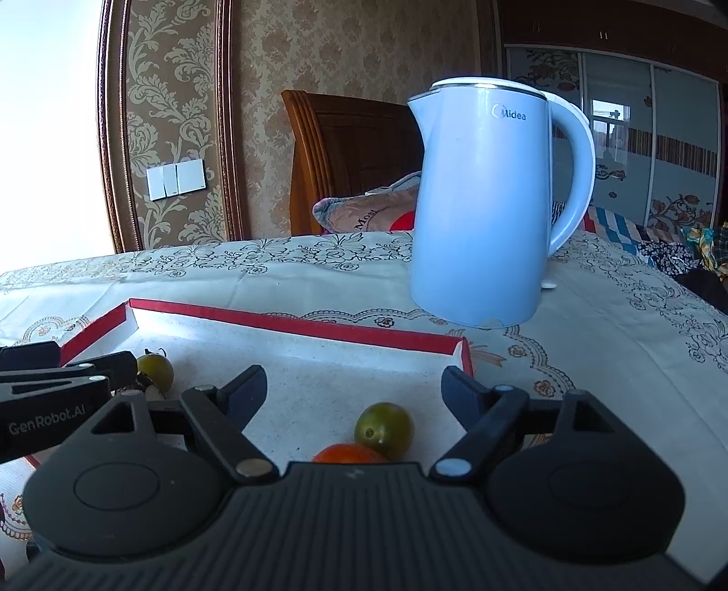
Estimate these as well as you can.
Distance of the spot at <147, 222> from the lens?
around 79.7 centimetres
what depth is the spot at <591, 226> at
around 152.1 centimetres
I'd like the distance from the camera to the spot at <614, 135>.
around 231.1 centimetres
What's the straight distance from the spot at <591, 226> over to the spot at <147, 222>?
around 202.6 centimetres
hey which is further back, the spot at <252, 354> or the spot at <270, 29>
the spot at <270, 29>
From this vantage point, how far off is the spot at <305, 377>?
around 24.6 centimetres
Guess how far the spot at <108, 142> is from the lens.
around 63.8 centimetres
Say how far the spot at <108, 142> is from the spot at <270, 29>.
around 69.1 centimetres
